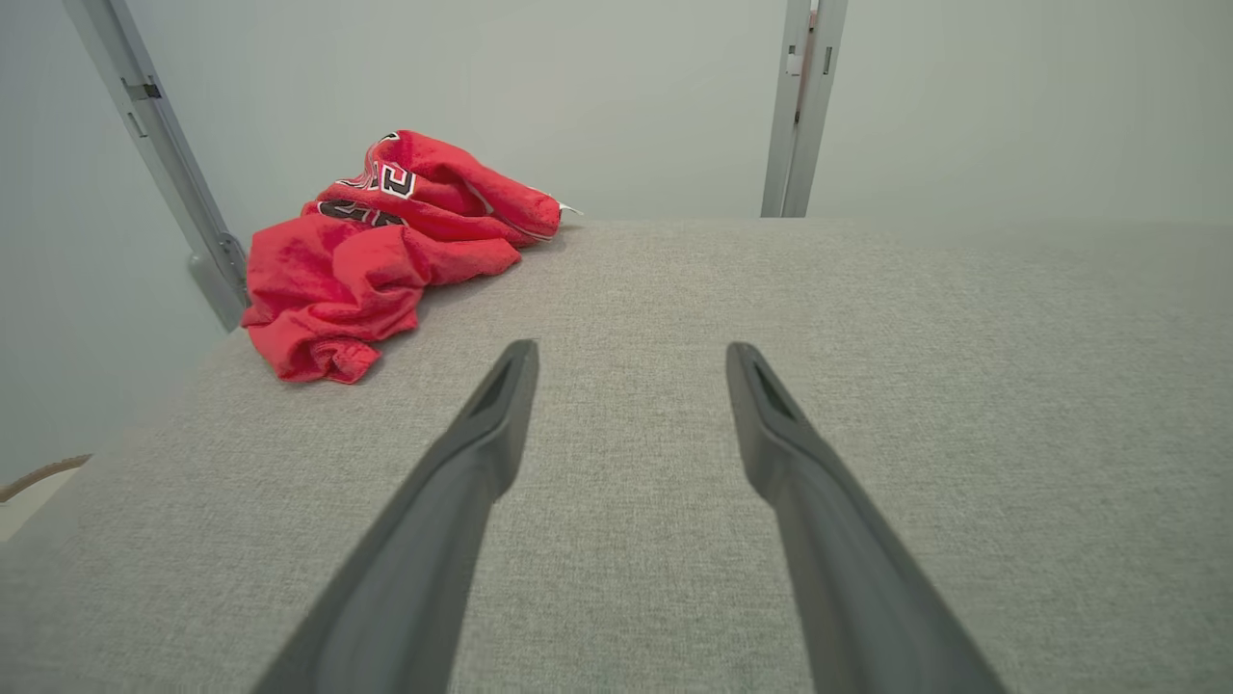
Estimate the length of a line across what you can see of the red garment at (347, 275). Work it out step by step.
True size ≈ 20.3 cm
Edge pixels: (254, 344), (491, 170)
Size in the image = √((491 − 254)² + (344 − 170)²) = 294 px
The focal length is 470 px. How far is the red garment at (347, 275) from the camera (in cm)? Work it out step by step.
Distance from the camera = focal length × true size ÷ size in the image = 470 × 20.3 ÷ 294 = 32.5 cm
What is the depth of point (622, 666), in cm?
16.2
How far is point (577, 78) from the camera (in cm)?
68.3
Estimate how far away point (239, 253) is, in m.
0.847
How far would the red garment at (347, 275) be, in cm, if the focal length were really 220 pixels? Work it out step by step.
Distance from the camera = focal length × true size ÷ size in the image = 220 × 20.3 ÷ 294 = 15.2 cm
